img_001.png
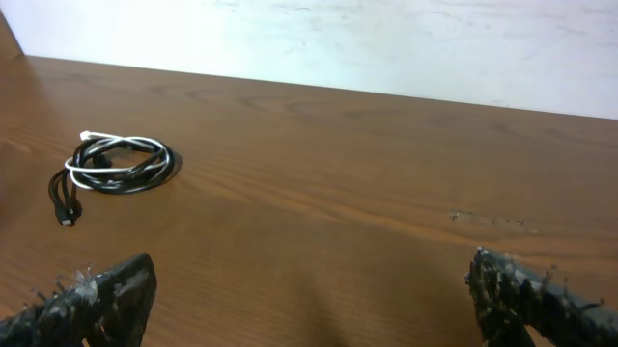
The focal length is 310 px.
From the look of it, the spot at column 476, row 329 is 22.7 cm from the camera.
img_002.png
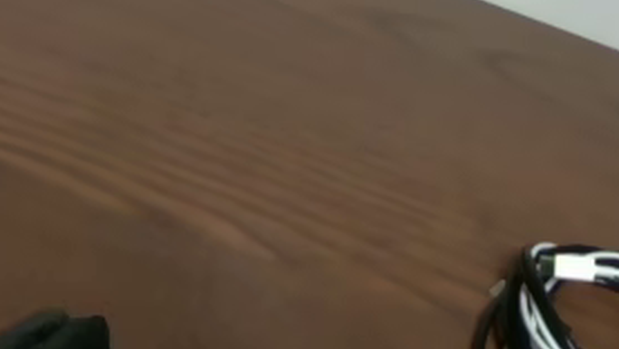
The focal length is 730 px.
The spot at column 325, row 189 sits 36.2 cm from the camera.
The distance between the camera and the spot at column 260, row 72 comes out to 42.3 cm.
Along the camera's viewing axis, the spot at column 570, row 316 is 33.3 cm out.
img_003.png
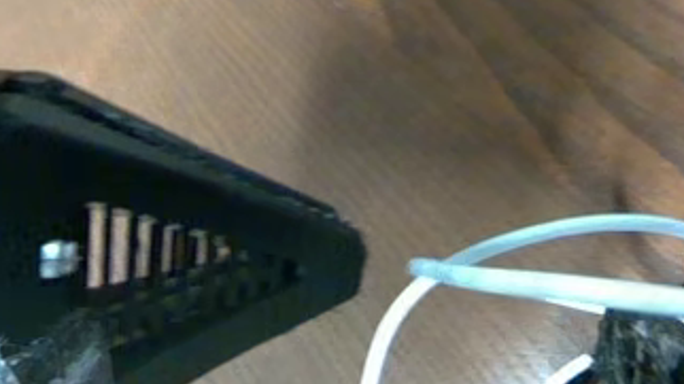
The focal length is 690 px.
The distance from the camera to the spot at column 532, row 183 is 19.1 cm.
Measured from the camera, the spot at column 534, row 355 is 18.2 cm away.
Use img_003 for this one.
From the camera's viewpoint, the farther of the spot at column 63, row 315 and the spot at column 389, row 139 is the spot at column 389, row 139.
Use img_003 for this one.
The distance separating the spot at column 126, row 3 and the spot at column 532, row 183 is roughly 23.8 cm.
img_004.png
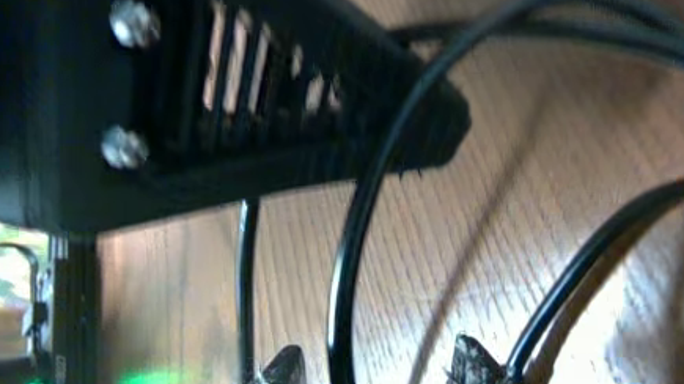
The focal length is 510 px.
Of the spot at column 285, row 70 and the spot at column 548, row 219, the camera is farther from the spot at column 548, row 219.
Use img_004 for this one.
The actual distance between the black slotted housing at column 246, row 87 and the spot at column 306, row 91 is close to 1.1 cm.
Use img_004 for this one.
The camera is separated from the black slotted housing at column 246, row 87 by 9.1 cm.
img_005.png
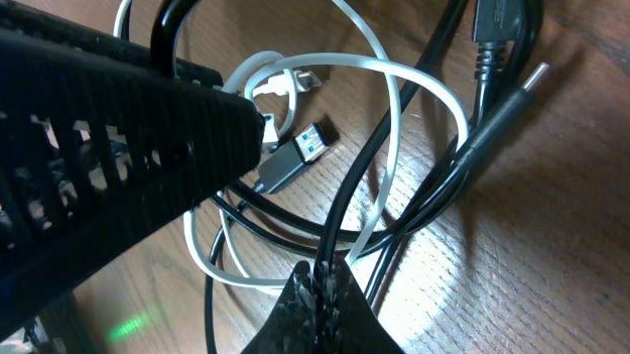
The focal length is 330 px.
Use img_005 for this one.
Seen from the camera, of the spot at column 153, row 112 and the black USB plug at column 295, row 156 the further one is the black USB plug at column 295, row 156.
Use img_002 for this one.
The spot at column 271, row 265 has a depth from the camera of 32.0 cm.
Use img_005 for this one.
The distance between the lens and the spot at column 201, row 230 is 19.7 cm.
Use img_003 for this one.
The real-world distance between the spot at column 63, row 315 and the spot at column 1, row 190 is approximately 2.5 cm.
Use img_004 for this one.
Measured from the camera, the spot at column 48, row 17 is 7.5 cm away.
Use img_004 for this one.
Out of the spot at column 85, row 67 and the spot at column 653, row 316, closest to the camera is the spot at column 85, row 67.
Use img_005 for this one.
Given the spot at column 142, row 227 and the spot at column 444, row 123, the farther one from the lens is the spot at column 444, row 123.
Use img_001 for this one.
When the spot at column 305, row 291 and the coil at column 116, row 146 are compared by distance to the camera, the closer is the spot at column 305, row 291.
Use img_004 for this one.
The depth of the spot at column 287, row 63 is 9.1 cm.
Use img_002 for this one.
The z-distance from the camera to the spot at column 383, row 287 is 32.3 cm.
